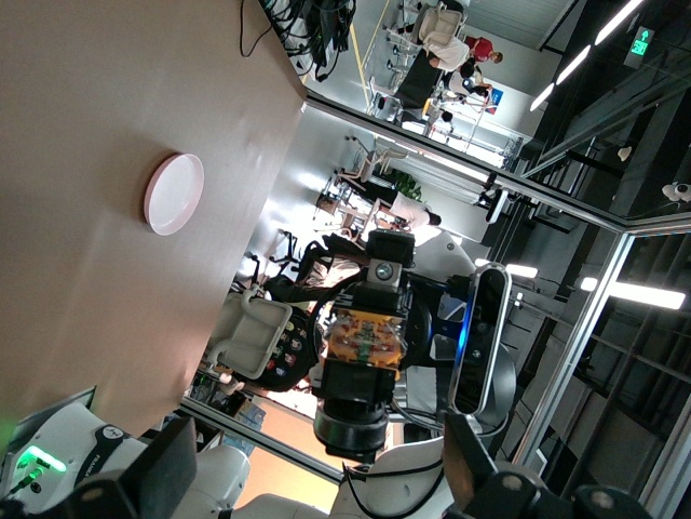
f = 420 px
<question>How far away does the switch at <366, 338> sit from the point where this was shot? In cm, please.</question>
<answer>32.8 centimeters</answer>
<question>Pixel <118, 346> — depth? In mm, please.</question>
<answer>950 millimeters</answer>
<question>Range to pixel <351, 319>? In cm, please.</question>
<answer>33.6 centimeters</answer>
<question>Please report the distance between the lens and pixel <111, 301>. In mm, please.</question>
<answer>854 millimeters</answer>
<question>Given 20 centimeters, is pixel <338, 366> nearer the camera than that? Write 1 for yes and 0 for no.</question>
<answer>0</answer>
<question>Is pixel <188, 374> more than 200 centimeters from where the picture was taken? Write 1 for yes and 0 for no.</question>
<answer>0</answer>
